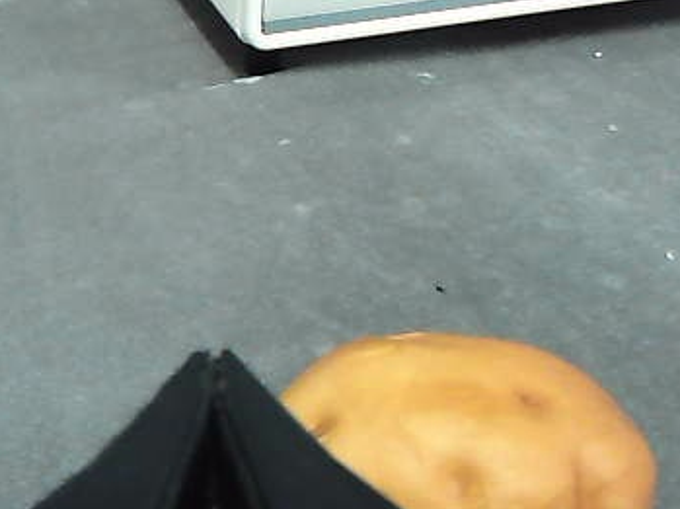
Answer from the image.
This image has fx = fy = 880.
Centering the tool tip on the round orange-brown potato at (484, 435) calls for a sideways translation of 5.6 centimetres to the right.
Ignoring sideways offset, the round orange-brown potato at (484, 435) is ahead of the fingertips along the gripper's pointing direction by 5.1 centimetres.
For the fingers to point right at the round orange-brown potato at (484, 435), the wrist-cam view says move down.
